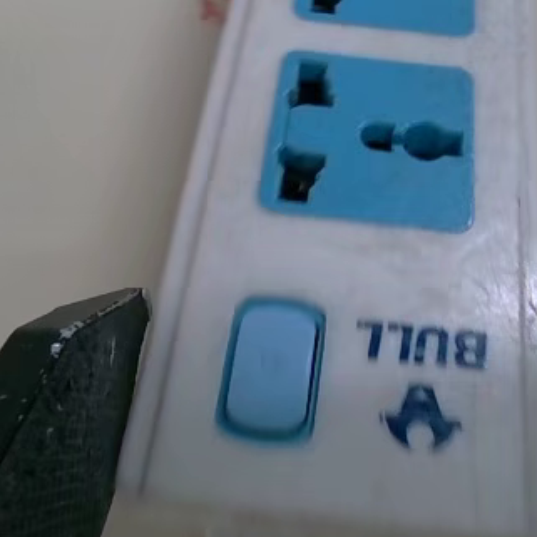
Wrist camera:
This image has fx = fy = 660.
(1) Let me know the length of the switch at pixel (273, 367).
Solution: approx. 1.8 centimetres
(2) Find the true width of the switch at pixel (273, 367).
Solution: approx. 1.2 centimetres
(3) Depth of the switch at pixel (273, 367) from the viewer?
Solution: approx. 8.5 centimetres
